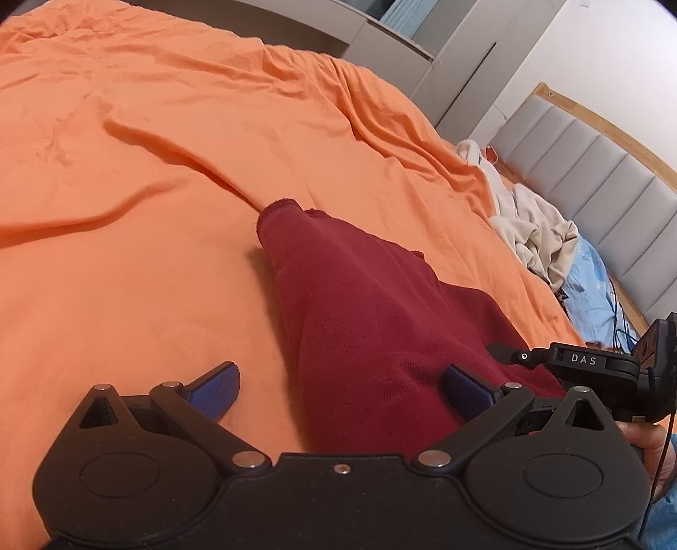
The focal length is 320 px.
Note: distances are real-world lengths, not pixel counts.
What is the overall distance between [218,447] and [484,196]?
2.755 feet

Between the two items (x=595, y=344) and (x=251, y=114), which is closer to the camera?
(x=251, y=114)

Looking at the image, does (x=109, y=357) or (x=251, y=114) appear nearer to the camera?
(x=109, y=357)

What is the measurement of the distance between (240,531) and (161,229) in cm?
22.1

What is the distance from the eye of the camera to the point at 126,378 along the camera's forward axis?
123mm

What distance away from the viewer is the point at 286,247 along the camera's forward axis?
19.5cm

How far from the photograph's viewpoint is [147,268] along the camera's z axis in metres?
0.175

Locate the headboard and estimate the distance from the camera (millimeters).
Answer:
(600, 169), 882 millimeters

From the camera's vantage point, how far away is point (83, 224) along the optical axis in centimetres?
16.8

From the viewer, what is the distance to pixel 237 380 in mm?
143

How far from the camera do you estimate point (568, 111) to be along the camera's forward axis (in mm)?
1030

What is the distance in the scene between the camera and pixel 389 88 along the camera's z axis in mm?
736

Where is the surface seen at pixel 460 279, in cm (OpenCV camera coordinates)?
(16.4, -1.8, 42.1)

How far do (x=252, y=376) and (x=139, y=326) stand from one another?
70mm

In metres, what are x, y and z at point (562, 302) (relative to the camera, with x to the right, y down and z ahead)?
(0.532, 0.026, 0.636)

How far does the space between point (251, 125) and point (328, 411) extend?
438 millimetres

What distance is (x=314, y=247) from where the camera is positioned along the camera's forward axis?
0.617ft

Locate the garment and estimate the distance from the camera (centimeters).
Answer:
[364,321], 15.7 centimeters

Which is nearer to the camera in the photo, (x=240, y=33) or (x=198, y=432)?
(x=198, y=432)
